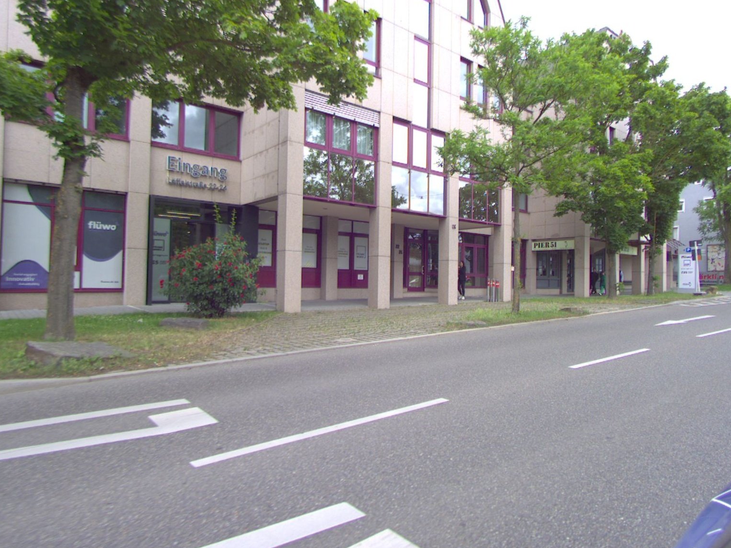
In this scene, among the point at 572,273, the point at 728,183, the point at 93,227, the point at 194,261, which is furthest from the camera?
the point at 728,183

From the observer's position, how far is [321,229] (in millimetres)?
19371

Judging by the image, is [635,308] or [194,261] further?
[635,308]

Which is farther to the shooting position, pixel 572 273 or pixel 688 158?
pixel 572 273

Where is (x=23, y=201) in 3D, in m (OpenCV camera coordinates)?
(-9.61, -1.95, 12.90)

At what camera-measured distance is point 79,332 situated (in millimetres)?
8374

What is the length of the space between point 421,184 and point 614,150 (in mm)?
12015

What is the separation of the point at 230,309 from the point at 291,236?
9.06 feet

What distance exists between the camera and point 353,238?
20460 mm

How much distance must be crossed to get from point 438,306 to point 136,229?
10.6 metres

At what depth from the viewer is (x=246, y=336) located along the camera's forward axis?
31.3 feet

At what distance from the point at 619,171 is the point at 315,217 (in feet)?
40.9

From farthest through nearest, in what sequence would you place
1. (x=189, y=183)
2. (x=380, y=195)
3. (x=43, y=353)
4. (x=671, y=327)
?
(x=380, y=195) > (x=189, y=183) > (x=671, y=327) > (x=43, y=353)

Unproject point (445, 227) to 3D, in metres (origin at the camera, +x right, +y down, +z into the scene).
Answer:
(3.23, -1.81, 19.24)

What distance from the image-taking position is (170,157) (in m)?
15.2

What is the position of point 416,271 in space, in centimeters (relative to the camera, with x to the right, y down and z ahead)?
(247, -12, 2341)

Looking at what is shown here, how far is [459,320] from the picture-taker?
1210 centimetres

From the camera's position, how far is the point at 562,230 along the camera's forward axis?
27.3 meters

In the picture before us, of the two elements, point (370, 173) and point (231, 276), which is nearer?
point (231, 276)

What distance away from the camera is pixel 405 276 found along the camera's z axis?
75.0 feet

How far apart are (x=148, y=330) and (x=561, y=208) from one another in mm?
20421

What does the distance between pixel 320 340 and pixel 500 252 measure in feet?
47.3

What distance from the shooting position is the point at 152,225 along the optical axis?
49.7ft
